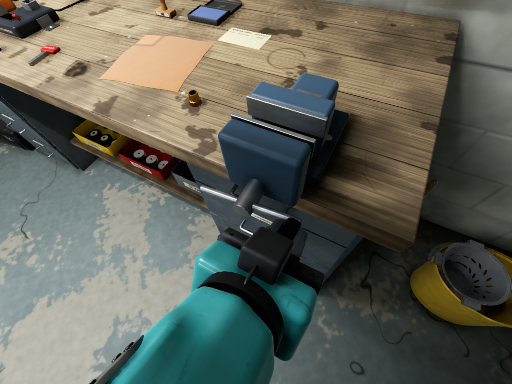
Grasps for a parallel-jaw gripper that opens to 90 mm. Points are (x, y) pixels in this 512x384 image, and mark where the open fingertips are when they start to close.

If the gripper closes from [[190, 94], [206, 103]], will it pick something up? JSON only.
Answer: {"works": true}

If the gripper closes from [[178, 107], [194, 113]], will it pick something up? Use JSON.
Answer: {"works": false, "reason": "misses"}

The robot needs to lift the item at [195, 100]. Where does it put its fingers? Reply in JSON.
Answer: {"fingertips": [[184, 104], [206, 98]]}

